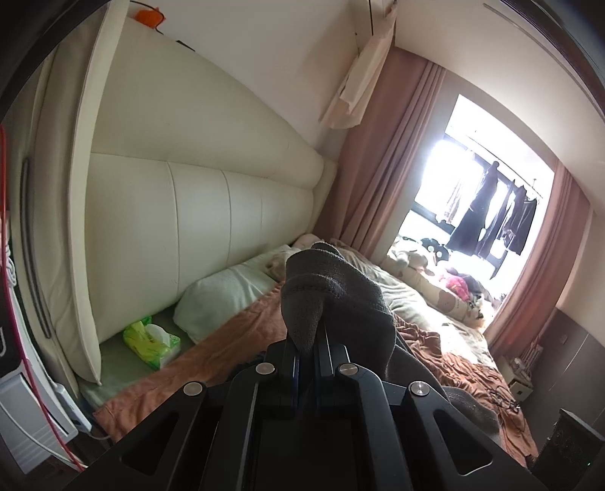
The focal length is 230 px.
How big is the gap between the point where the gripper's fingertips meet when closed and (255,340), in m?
0.450

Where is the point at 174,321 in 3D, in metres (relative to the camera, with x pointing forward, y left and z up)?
(0.534, 0.342, -0.158)

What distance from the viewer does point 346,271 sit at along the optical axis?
130 millimetres

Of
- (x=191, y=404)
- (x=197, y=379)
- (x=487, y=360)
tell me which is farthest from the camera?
(x=487, y=360)

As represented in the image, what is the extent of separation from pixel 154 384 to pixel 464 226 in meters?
2.400

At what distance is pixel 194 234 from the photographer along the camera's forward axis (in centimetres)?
52.4

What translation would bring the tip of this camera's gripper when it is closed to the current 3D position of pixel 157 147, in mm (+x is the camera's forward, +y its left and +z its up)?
(218, 286, 259)

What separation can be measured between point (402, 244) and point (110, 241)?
75.99 inches

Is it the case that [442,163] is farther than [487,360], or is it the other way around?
[442,163]

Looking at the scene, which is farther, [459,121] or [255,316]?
[459,121]

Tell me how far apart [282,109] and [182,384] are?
1.028m

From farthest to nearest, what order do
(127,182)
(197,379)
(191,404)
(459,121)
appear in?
(459,121) > (197,379) > (127,182) > (191,404)

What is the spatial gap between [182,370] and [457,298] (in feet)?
6.398

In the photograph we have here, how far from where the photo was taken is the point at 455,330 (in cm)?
136.0

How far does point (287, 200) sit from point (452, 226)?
183.2cm

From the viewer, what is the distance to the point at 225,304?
0.576 m

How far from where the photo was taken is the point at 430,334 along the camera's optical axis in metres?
1.021

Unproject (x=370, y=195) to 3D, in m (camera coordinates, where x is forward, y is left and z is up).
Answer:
(1.567, -0.480, 0.476)

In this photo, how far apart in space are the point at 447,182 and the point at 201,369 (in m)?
2.431

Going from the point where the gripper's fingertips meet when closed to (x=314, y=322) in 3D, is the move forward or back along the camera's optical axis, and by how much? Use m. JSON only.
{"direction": "back", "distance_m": 0.023}

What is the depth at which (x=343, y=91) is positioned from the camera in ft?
3.295

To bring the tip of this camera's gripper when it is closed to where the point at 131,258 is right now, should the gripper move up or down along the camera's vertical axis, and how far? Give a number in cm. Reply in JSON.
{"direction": "up", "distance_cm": 4.1}

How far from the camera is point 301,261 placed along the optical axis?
0.131 metres

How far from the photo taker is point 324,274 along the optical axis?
127mm

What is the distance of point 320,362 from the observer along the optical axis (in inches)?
3.36

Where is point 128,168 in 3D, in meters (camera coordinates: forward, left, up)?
(0.302, 0.311, 0.166)

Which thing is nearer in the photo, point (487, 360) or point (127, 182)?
point (127, 182)
